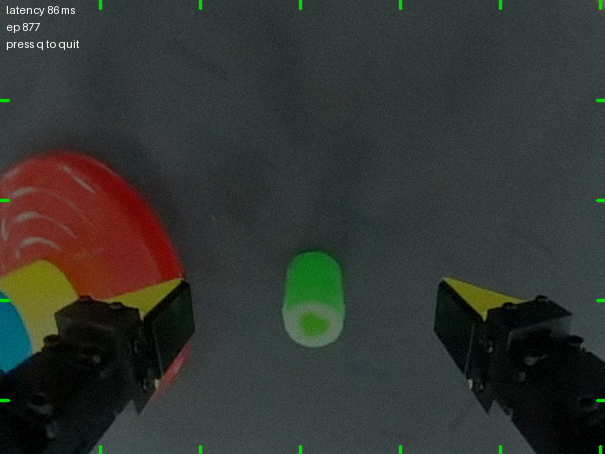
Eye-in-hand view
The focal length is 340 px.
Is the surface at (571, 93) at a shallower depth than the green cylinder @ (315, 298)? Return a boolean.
false
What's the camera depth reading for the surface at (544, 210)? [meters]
0.169 m
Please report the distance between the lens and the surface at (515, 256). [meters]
0.175 m
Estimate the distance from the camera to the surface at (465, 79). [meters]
0.155 m
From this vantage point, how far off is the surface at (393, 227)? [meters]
0.174 m
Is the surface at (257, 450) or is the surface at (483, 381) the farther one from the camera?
the surface at (257, 450)
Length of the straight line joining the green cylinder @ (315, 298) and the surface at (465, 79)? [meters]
0.135 m
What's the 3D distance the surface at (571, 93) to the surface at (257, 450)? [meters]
0.324 m
